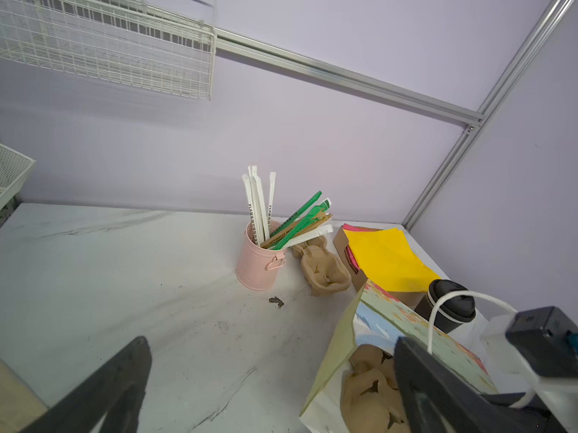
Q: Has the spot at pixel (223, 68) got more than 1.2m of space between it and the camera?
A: No.
